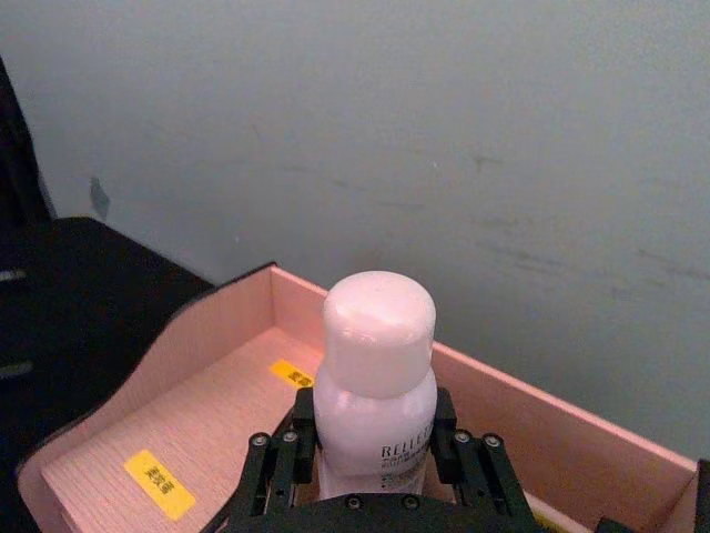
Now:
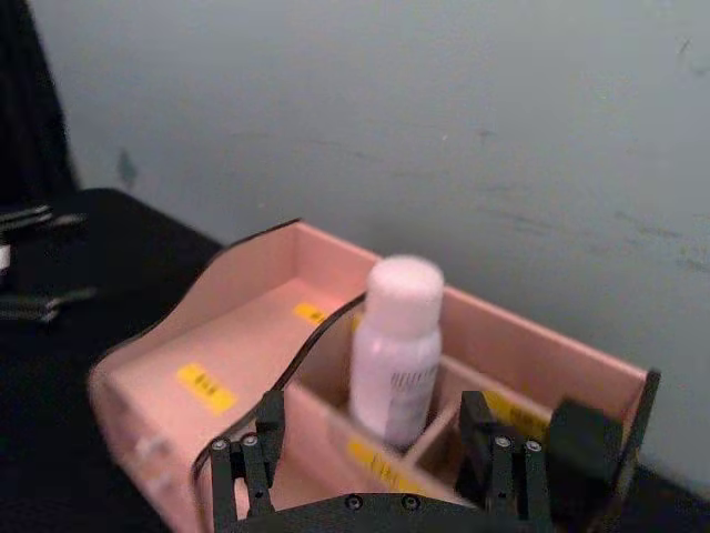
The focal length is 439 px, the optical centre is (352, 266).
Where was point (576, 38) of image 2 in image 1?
[584, 50]
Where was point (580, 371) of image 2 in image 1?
[609, 454]
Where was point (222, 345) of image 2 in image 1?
[183, 421]
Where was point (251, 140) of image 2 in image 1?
[223, 167]
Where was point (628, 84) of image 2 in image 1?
[649, 104]
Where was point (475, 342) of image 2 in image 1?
[479, 411]
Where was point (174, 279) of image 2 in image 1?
[146, 320]
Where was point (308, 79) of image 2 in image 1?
[281, 101]
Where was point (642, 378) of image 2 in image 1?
[693, 470]
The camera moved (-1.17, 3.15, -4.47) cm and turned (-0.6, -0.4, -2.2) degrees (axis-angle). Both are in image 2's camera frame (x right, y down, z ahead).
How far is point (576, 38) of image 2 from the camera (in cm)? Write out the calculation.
Match in image 1: (584, 50)
Lens distortion: small
With the camera's turn undone = (584, 50) rotated by (0.6, 0.4, 2.2) degrees = (597, 53)
Disparity in x = 597 - 576 = 21 px
Pixels from centre = 597 - 352 = 245 px
Depth = (focal length · move right - pixels from centre · move ahead) / disparity = (439 · (-1.17) - 245 · (-4.47)) / 21 = (-513.63 - (-1095.15)) / 21 = 581.52 / 21 = 27.7 cm
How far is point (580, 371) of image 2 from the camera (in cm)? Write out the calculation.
Match in image 1: (609, 454)
Lens distortion: small
With the camera's turn undone = (609, 454) rotated by (0.6, 0.4, 2.2) degrees = (605, 459)
Disparity in y = 459 - 371 = 88 px
Pixels from centre = 459 - 266 = 193 px
Depth = (focal length · move down - pixels from centre · move ahead) / disparity = (439 · 3.15 - 193 · (-4.47)) / 88 = (1382.85 - (-862.71)) / 88 = 2245.56 / 88 = 25.5 cm
